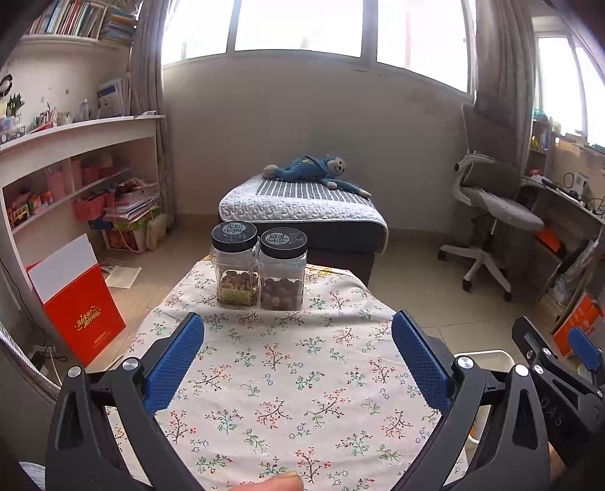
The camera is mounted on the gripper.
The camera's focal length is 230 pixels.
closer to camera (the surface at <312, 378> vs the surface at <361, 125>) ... The surface at <312, 378>.
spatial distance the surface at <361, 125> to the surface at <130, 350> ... 54 inches.
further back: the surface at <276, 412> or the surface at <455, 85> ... The surface at <455, 85>.
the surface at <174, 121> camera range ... 43 inches.
